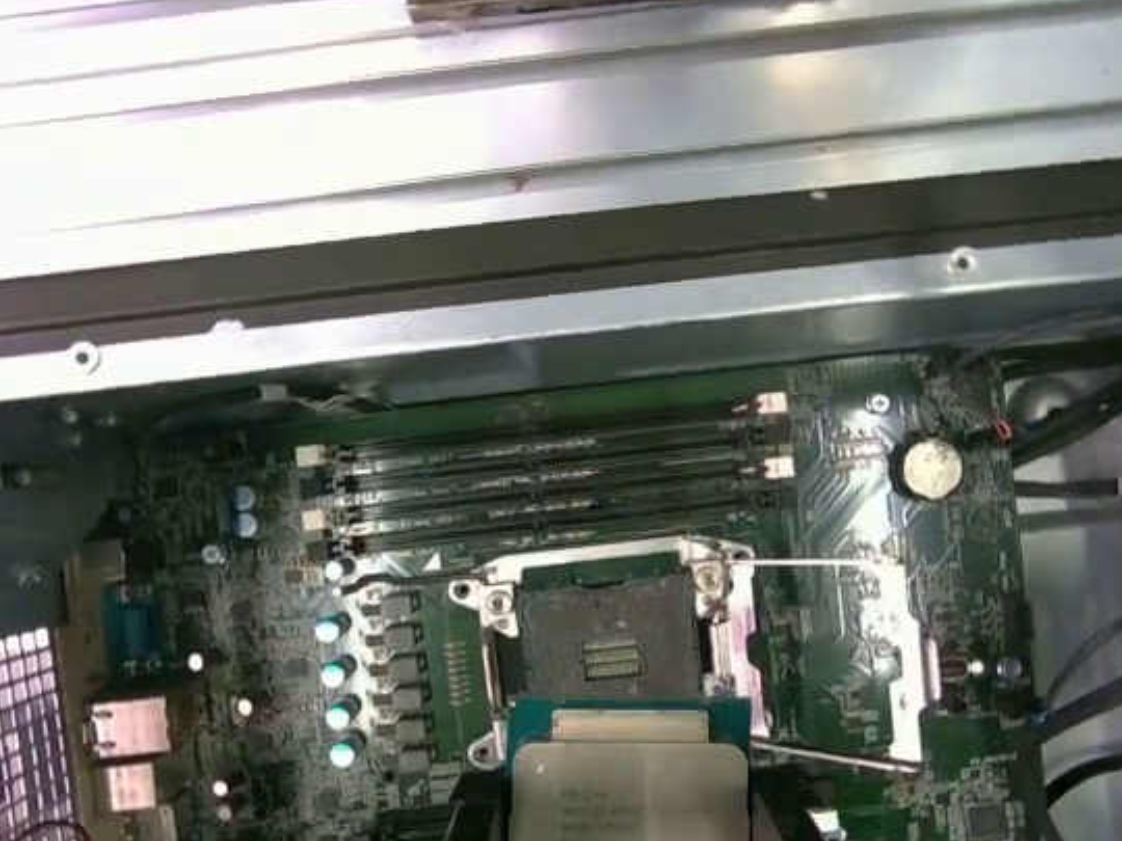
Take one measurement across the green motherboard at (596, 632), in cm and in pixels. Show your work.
Physical size ≈ 30.5 cm
Edges: (113, 650), (1027, 617)
Size in pixels = √((1027 − 113)² + (650 − 617)²) = 915 px
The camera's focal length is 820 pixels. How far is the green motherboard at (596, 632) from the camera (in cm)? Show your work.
Depth = focal length × physical size ÷ size in pixels = 820 × 30.5 ÷ 915 = 27.3 cm
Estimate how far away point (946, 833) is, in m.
0.282
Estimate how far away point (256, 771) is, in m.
0.279
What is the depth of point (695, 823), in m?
0.143
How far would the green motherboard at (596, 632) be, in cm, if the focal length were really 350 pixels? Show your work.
Depth = focal length × physical size ÷ size in pixels = 350 × 30.5 ÷ 915 = 11.7 cm
